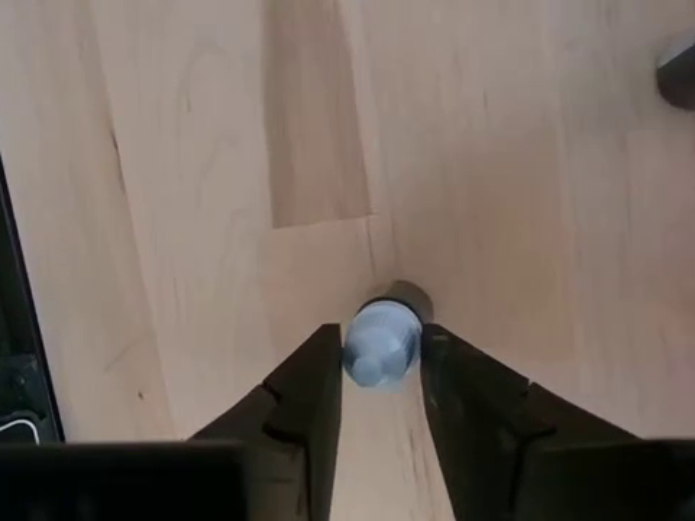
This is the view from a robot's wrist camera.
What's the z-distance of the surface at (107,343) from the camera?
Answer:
I'd estimate 166 mm.
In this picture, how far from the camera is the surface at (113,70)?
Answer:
Looks like 151 mm.
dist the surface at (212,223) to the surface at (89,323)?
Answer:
About 63 mm apart.
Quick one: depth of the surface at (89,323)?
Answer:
Roughly 167 mm from the viewpoint.
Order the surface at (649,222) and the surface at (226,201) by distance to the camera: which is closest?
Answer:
Pretty sure it's the surface at (649,222).
